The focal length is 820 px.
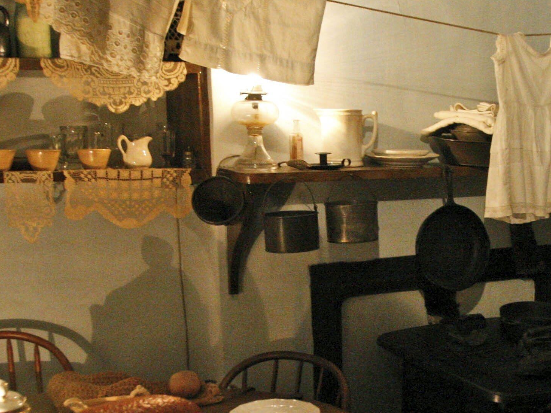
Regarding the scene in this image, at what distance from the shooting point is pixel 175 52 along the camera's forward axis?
108 inches

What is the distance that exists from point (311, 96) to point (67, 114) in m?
0.84

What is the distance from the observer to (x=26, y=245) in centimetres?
288

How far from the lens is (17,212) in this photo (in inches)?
104

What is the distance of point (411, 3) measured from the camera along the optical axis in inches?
124

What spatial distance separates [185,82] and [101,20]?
528 mm

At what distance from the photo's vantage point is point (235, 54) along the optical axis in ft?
8.41

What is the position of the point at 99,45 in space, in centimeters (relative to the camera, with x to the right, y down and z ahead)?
(-47, -43, 241)

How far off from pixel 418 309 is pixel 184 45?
139cm

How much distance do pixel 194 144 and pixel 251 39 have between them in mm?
470

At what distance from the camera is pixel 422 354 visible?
108 inches

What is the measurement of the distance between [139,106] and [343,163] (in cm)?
75

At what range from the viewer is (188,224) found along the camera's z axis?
303cm

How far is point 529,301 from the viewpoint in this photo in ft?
10.7

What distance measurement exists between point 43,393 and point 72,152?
79cm

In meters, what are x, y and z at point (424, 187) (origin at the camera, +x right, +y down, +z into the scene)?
(0.60, -0.08, 3.22)

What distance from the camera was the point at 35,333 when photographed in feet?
9.57

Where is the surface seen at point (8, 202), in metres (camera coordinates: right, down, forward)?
(-0.81, 0.00, 2.67)
